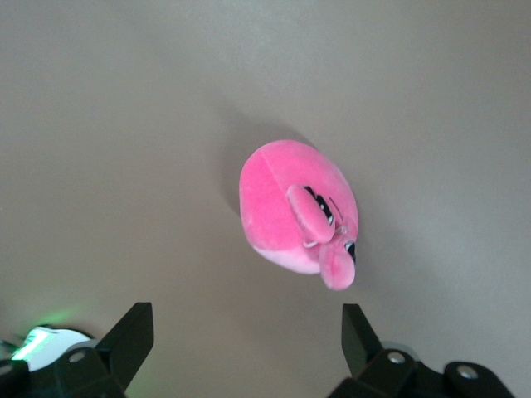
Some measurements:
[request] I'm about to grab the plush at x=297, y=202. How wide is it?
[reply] 0.148 m
